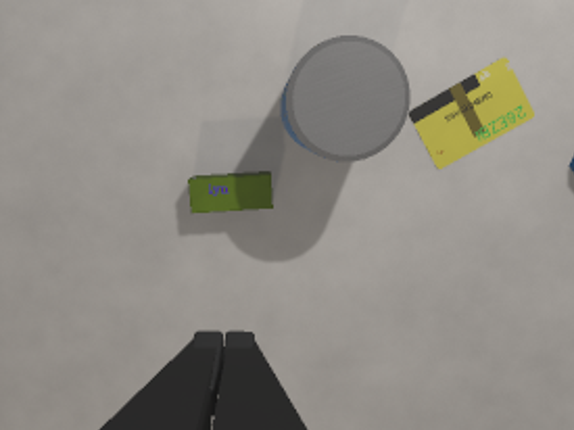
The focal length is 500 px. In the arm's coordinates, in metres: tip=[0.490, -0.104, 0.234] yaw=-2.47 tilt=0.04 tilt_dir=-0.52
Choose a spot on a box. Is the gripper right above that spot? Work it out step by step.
Box: pixel (230, 193)
Going straight down, the gripper lands at: (249, 208)
Gap right in the image ≈ -0.014 m
Gap up in the image ≈ 0.016 m
Image right, in the arm's axes = (cos(yaw), sin(yaw)) = (cos(-2.47), sin(-2.47)) = (-0.783, -0.622)
Image up, in the arm's axes = (-sin(yaw), cos(yaw)) = (0.622, -0.783)
Move = gap right × image right + gap up × image up = -0.014 × (-0.783, -0.622) + 0.016 × (0.622, -0.783) = (0.021, -0.004) m
Goal = tip + move = (0.490, -0.104) + (0.021, -0.004) = (0.511, -0.108) m
Distance to move = √(0.021² + (-0.004)²) = 0.021 m
Lined up (within 0.02 m)? 0.021 ≥ 0.02, so no
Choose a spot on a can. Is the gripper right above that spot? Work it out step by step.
Can: pixel (345, 99)
Going straight down, the gripper lands at: (249, 208)
Gap right in the image ≈ 0.060 m
Gap up in the image ≈ 0.083 m
Image right, in the arm's axes = (cos(yaw), sin(yaw)) = (cos(-2.47), sin(-2.47)) = (-0.783, -0.622)
Image up, in the arm's axes = (-sin(yaw), cos(yaw)) = (0.622, -0.783)
Move = gap right × image right + gap up × image up = 0.060 × (-0.783, -0.622) + 0.083 × (0.622, -0.783) = (0.005, -0.102) m
Goal = tip + move = (0.490, -0.104) + (0.005, -0.102) = (0.495, -0.206) m
Distance to move = √(0.005² + (-0.102)²) = 0.102 m
Lined up (within 0.02 m)? 0.102 ≥ 0.02, so no
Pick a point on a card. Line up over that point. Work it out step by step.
Card: pixel (472, 113)
Going straight down, the gripper lands at: (249, 208)
Gap right in the image ≈ 0.178 m
Gap up in the image ≈ 0.077 m
Image right, in the arm's axes = (cos(yaw), sin(yaw)) = (cos(-2.47), sin(-2.47)) = (-0.783, -0.622)
Image up, in the arm's axes = (-sin(yaw), cos(yaw)) = (0.622, -0.783)
Move = gap right × image right + gap up × image up = 0.178 × (-0.783, -0.622) + 0.077 × (0.622, -0.783) = (-0.091, -0.171) m
Goal = tip + move = (0.490, -0.104) + (-0.091, -0.171) = (0.399, -0.275) m
Distance to move = √((-0.091)² + (-0.171)²) = 0.194 m
Already lined up (within 0.02 m)? 0.194 ≥ 0.02, so no
